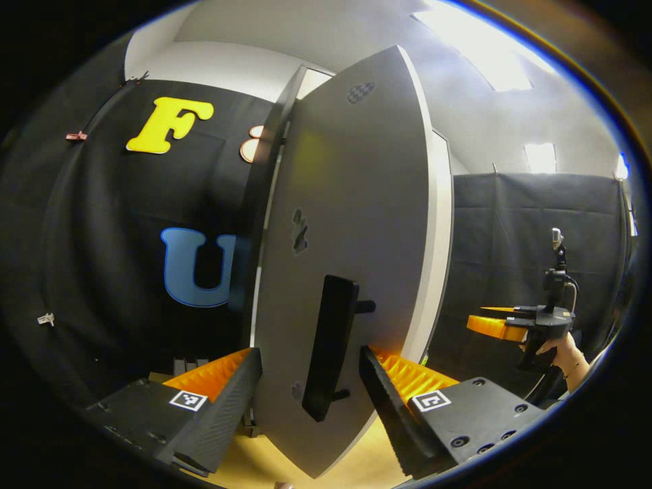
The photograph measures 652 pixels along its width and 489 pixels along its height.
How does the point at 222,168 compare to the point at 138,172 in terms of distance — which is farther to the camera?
the point at 222,168

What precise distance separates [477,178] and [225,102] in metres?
1.478

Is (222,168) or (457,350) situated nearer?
(222,168)

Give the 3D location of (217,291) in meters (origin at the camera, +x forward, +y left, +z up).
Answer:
(0.693, 0.387, -0.189)

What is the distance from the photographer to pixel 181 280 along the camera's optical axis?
60.8 centimetres

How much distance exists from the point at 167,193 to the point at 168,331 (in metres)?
0.546

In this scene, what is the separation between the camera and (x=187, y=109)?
21.61 inches

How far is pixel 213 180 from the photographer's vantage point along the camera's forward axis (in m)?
0.671

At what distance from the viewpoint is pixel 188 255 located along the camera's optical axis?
625 millimetres

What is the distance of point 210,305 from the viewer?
2.212 feet

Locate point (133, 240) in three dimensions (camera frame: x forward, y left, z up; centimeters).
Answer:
(49.1, 61.1, 2.2)

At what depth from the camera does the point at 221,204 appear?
0.695 m

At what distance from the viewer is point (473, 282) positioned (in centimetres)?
108.9

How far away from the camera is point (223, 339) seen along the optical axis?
0.697m

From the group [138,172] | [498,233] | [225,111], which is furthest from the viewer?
[498,233]

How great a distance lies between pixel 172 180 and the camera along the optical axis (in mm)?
571

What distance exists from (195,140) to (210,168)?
0.471ft

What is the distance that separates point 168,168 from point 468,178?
1.600m

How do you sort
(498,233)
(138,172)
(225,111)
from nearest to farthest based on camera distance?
(138,172)
(225,111)
(498,233)

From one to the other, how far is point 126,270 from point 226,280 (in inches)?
14.75

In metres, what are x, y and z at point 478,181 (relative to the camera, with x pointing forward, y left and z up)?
(1.096, -0.991, 0.463)

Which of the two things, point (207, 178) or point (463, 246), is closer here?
point (207, 178)

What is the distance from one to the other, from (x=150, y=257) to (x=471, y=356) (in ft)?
5.716
